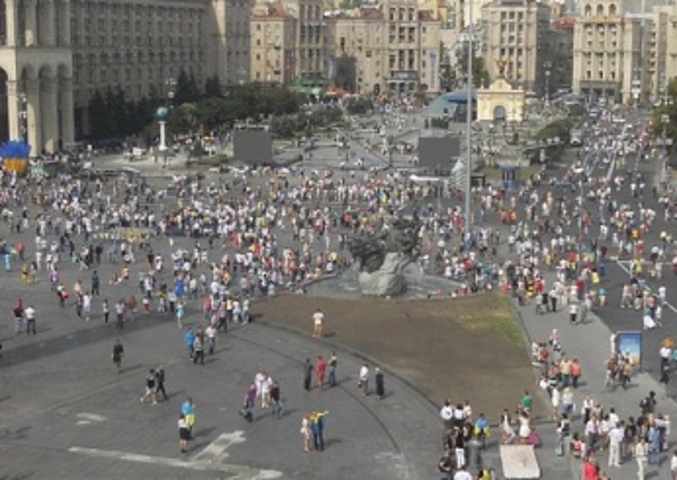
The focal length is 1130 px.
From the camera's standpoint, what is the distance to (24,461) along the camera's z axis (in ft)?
84.2

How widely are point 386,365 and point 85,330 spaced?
10.8 meters

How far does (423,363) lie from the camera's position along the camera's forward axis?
33.4m

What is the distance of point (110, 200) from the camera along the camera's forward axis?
2611 inches

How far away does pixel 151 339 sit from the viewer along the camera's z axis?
36.8 metres

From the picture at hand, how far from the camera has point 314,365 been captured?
33393mm

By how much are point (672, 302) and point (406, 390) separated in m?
15.1

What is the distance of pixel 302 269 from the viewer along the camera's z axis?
4713 cm

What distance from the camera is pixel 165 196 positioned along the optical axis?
227 feet

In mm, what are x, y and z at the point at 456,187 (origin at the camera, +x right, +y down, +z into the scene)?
(7641, -3406, 72509)

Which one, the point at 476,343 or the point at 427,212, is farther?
the point at 427,212

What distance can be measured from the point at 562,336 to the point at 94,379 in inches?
587

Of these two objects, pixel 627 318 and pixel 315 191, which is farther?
pixel 315 191

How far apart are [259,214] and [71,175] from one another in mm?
23862

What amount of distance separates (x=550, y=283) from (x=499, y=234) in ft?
40.7

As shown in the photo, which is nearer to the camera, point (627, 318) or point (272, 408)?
point (272, 408)

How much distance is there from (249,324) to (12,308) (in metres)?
8.64

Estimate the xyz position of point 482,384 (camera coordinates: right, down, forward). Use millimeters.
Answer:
(3981, 3992, 31269)

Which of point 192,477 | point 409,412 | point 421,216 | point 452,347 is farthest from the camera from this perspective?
point 421,216

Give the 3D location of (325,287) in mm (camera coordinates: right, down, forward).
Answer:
(-478, 1817, 44199)

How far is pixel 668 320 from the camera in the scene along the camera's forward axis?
127 feet

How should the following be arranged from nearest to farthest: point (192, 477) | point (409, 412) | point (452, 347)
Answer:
point (192, 477) < point (409, 412) < point (452, 347)

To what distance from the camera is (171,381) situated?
1260 inches
